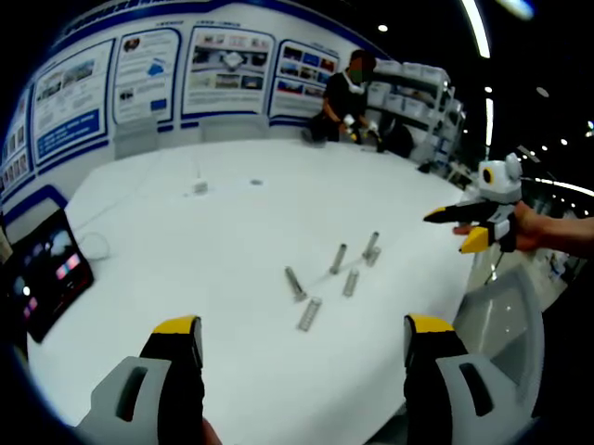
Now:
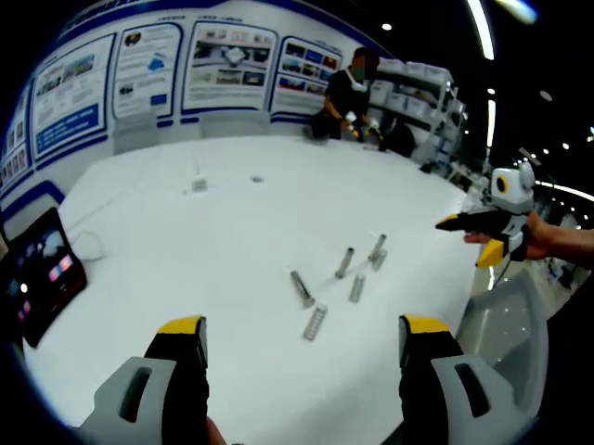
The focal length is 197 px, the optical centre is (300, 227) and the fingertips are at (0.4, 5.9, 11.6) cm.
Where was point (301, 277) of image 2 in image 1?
[294, 273]
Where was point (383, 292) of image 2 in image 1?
[377, 287]
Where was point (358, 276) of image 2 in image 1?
[352, 272]
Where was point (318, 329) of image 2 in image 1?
[313, 320]
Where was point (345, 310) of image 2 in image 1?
[339, 303]
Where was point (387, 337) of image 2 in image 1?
[381, 330]
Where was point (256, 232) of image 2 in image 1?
[254, 232]
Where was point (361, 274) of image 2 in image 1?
[355, 270]
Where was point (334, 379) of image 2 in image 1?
[329, 369]
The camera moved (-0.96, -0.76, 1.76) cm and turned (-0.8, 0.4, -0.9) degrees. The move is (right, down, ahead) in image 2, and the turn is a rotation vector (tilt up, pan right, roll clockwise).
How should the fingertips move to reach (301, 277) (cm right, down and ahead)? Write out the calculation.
Match in image 1: (294, 273)
Lens distortion: small
Without the rotation = (294, 273) rotated by (0.8, -0.4, 0.9) degrees = (292, 270)
Parallax in x = 292 − 301 = -9 px, too small to triangulate
Depth by eye ≈ 29.5 cm
Right of the camera ≈ 0.2 cm
Down from the camera ≈ 7.7 cm
From the fingertips = (right, down, depth) − fingertips = (0.2, 7.7, 29.5) − (0.4, 5.9, 11.6) = (-0.2, 1.8, 17.9) cm
Would the fingertips close on that exact spot? no
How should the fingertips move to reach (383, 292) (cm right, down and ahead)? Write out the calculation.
Match in image 1: (377, 287)
Lens distortion: small
Without the rotation = (377, 287) rotated by (0.8, -0.4, 0.9) degrees = (374, 285)
Parallax in x = 374 − 383 = -9 px, too small to triangulate
Depth by eye ≈ 29.5 cm
Right of the camera ≈ 13.9 cm
Down from the camera ≈ 10.9 cm
From the fingertips = (right, down, depth) − fingertips = (13.9, 10.9, 29.5) − (0.4, 5.9, 11.6) = (13.5, 5.0, 17.9) cm
Would the fingertips close on that exact spot? no
